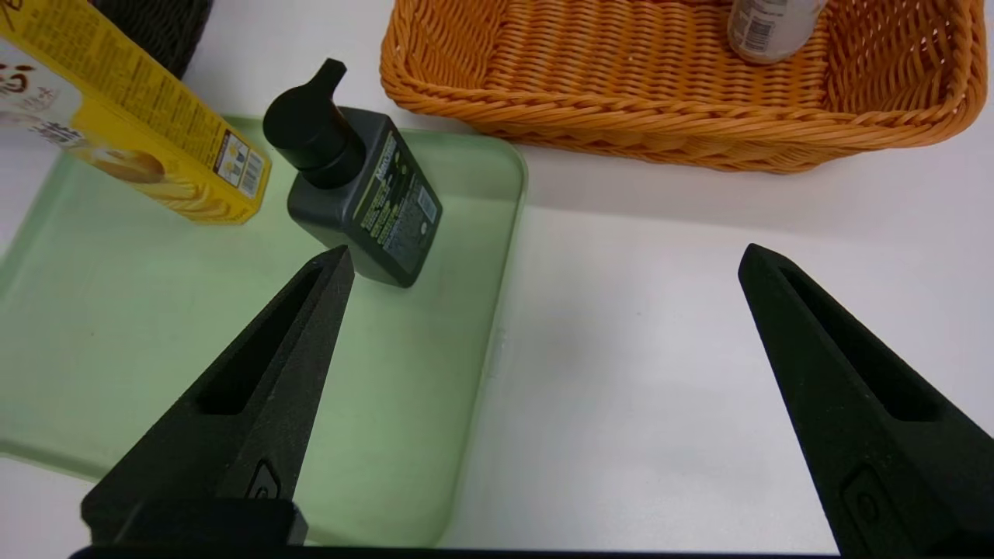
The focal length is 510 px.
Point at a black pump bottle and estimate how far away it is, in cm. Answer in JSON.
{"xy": [364, 203], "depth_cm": 24.5}
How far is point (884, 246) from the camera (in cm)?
29.4
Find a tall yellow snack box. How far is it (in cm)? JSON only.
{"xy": [131, 125], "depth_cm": 26.5}
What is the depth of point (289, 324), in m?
0.093
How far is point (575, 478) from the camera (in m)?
0.277
